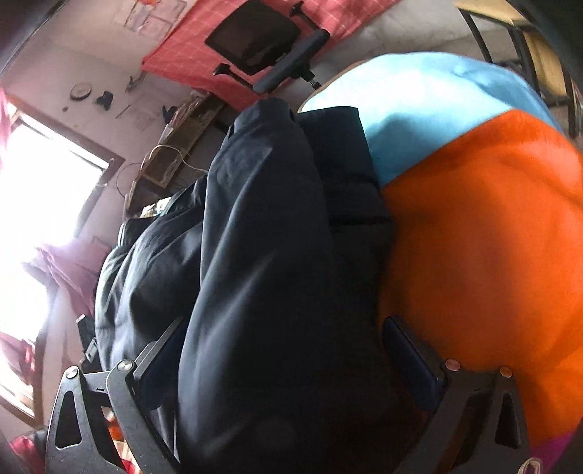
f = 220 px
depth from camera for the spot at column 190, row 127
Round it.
About 1.06 metres
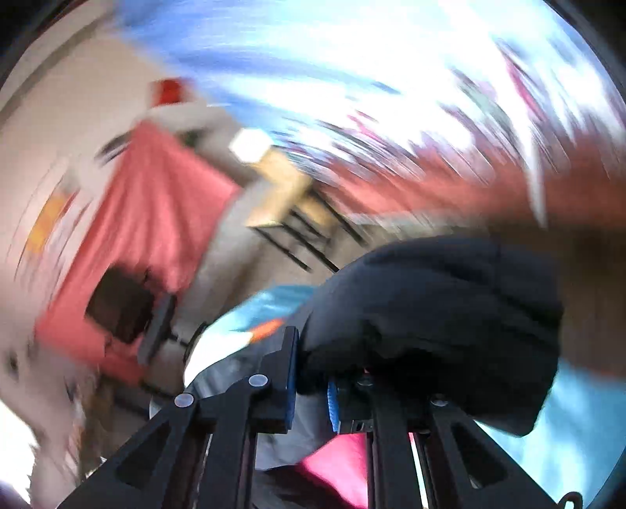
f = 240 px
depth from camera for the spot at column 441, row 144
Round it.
About 0.38 metres
